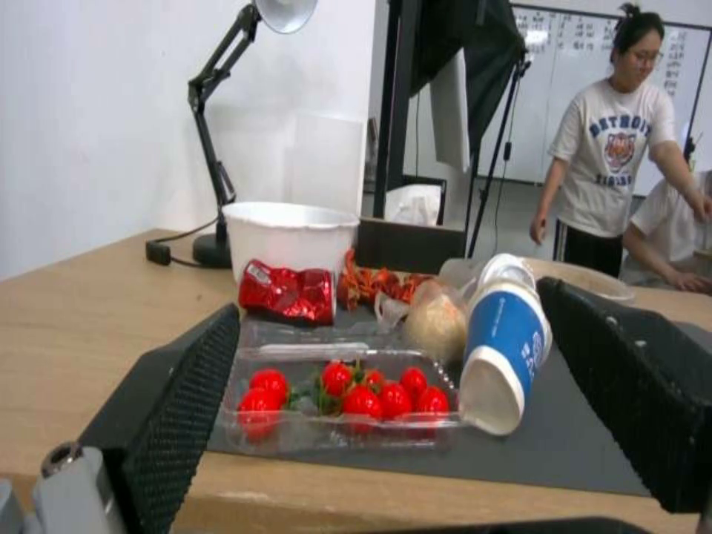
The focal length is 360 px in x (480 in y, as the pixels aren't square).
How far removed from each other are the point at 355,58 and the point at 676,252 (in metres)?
1.848

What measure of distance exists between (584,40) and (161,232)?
2.830 metres

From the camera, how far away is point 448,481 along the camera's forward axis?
26.1 cm

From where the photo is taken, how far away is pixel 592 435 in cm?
32.4

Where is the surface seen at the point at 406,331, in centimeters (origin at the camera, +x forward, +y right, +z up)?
(43.8, 6.0, -5.3)

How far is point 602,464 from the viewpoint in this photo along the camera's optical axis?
29.2cm

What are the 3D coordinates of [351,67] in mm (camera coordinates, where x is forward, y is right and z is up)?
(800, -14, 342)

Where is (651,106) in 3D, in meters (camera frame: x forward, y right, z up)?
(1.742, 1.423, 0.608)

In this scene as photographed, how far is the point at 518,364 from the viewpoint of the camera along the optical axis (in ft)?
1.014

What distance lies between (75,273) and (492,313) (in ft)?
1.967

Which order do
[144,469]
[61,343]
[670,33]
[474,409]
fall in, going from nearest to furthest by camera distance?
[144,469]
[474,409]
[61,343]
[670,33]

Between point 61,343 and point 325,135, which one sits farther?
point 325,135

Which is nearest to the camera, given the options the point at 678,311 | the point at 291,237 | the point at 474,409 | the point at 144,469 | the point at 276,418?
the point at 144,469

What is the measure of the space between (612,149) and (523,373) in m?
1.964

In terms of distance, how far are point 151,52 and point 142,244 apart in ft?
1.081

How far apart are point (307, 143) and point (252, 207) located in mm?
189

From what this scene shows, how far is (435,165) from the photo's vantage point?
9.025 feet

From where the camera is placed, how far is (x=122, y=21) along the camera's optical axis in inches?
30.70

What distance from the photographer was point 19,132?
0.818 m

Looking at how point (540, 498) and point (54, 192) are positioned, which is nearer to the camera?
point (540, 498)

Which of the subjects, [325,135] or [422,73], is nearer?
[325,135]

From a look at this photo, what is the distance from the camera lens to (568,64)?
2499mm

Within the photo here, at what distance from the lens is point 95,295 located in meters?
0.482
